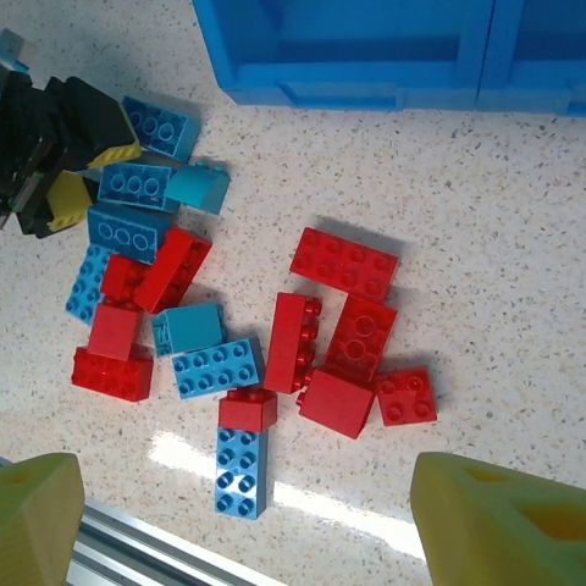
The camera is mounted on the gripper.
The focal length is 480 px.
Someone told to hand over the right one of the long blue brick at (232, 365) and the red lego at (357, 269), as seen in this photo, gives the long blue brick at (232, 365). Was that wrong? yes
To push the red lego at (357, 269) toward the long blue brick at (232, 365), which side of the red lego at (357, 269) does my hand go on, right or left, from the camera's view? right
